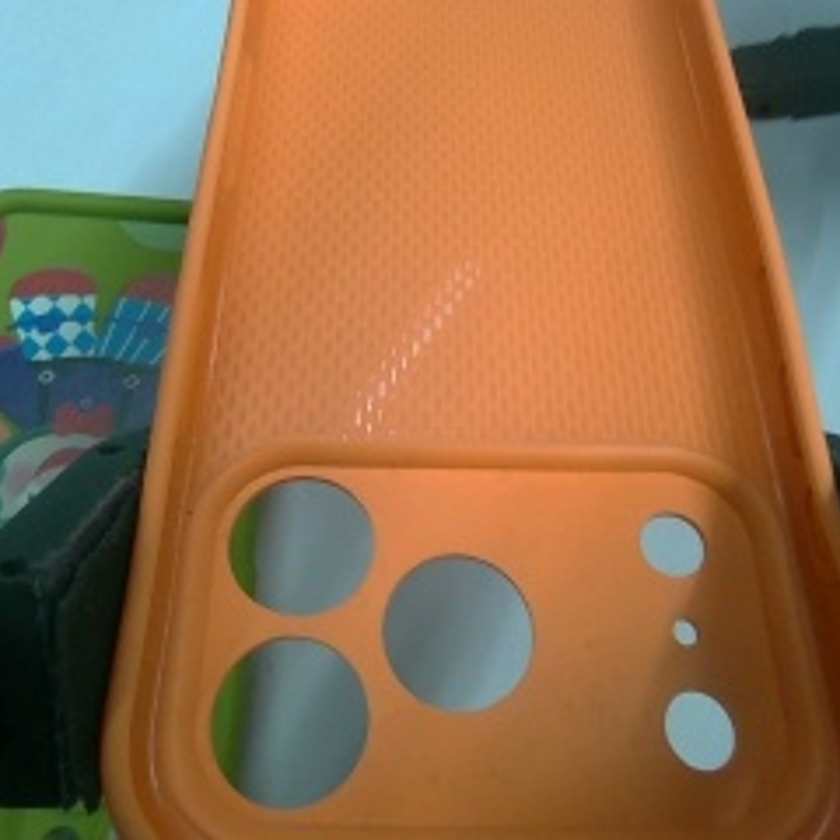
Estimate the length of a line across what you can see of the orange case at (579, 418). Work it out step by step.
Real span ≈ 6.9 cm
Endpoints: (159, 418), (817, 418)
Span in pixels = 817 - 159 = 658 px
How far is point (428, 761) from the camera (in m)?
0.070
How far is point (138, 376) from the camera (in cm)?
16.7
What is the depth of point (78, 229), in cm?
17.8
